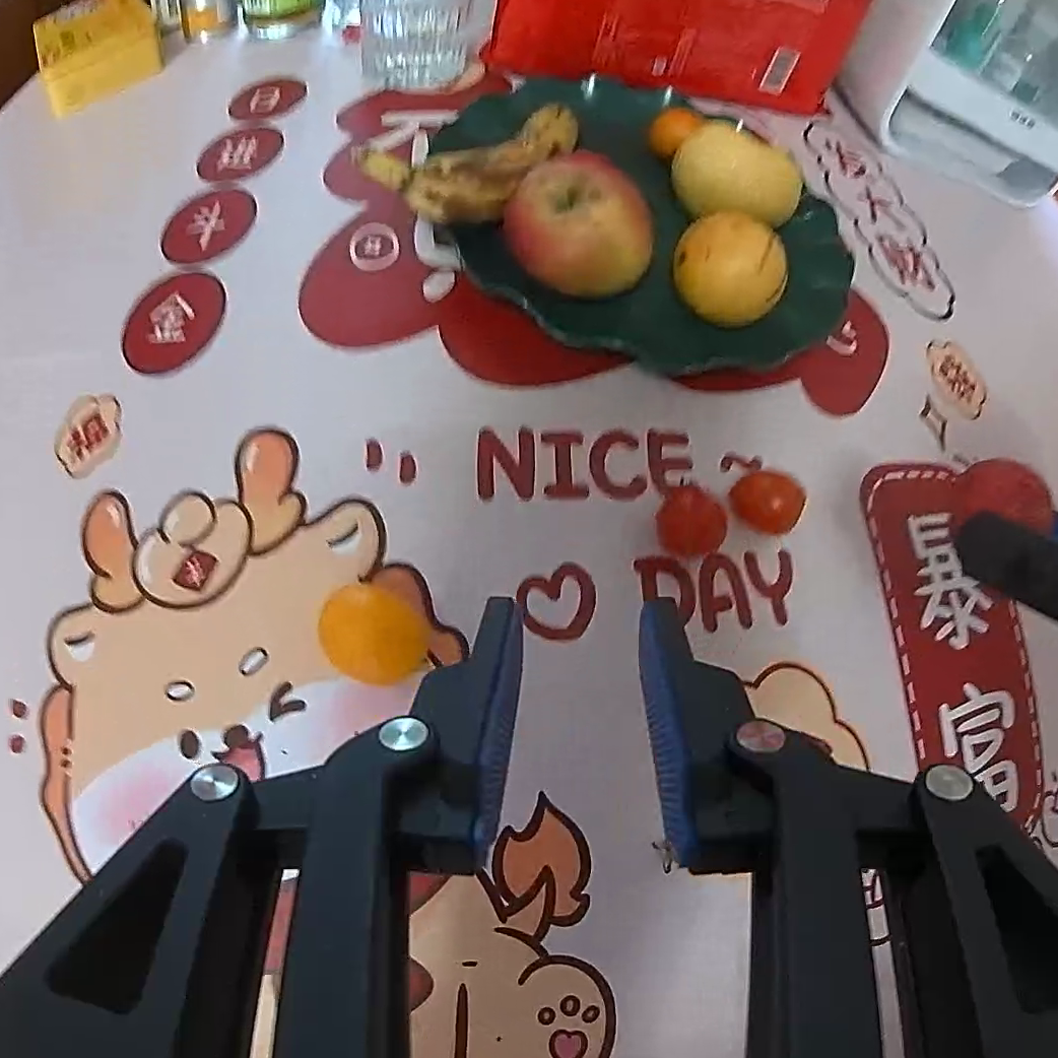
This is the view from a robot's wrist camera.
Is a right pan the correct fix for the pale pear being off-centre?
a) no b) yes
b) yes
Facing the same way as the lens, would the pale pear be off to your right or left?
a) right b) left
a) right
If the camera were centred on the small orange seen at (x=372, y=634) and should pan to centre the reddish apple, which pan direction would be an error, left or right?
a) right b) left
b) left
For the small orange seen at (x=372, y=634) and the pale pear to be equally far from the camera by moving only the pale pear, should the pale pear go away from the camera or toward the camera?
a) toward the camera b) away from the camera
a) toward the camera
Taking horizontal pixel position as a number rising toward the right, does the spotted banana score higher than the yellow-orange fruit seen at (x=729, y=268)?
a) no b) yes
a) no
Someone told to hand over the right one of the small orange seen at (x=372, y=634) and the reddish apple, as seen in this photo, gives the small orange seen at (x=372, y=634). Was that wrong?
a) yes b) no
a) yes
